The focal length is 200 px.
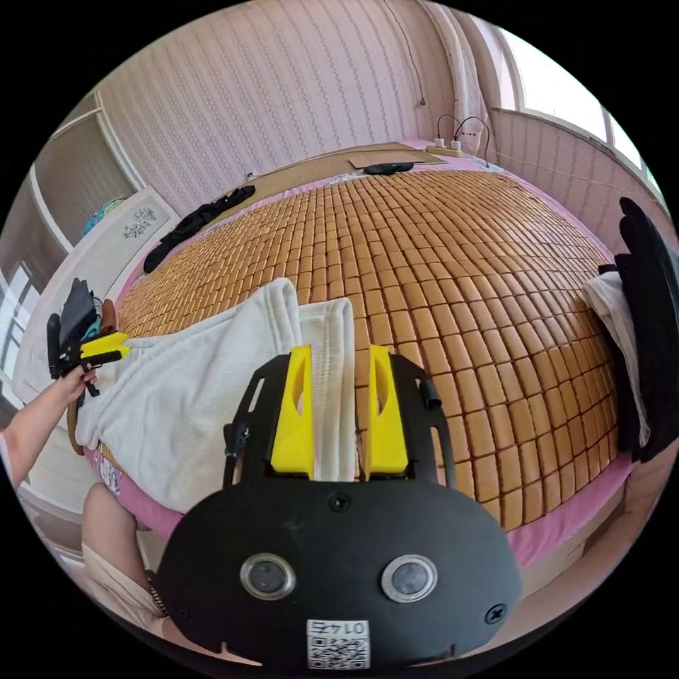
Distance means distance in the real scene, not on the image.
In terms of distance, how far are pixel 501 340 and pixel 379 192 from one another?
45.3 centimetres

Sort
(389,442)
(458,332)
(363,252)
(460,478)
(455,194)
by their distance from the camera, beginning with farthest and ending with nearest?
(455,194)
(363,252)
(458,332)
(460,478)
(389,442)

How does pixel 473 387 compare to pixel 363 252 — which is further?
pixel 363 252

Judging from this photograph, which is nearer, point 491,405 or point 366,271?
point 491,405

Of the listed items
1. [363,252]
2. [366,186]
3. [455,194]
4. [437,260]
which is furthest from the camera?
[366,186]

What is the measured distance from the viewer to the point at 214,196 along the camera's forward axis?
1213 millimetres

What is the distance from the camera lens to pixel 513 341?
0.161 metres

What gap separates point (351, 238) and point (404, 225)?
0.318 feet

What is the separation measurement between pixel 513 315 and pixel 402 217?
0.869 ft

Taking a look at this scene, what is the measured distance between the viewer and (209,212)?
0.743 metres

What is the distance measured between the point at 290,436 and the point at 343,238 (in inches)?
13.30

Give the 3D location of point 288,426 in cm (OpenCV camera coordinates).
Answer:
(-2.0, 3.1, 7.2)

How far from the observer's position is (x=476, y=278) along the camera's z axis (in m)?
0.209

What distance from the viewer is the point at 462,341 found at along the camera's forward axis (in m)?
0.176

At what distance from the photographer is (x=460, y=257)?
23.5cm

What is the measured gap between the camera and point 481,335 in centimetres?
17.6

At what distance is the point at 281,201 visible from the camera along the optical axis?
543mm

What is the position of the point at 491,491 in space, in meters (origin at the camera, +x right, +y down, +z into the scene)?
(0.123, 0.118, 0.107)

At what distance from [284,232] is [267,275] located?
0.488 feet

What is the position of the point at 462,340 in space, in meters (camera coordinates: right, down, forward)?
(0.124, -0.006, 0.179)

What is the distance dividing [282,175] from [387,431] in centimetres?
132.0

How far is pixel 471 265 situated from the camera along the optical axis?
221mm

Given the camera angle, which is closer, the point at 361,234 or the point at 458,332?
the point at 458,332
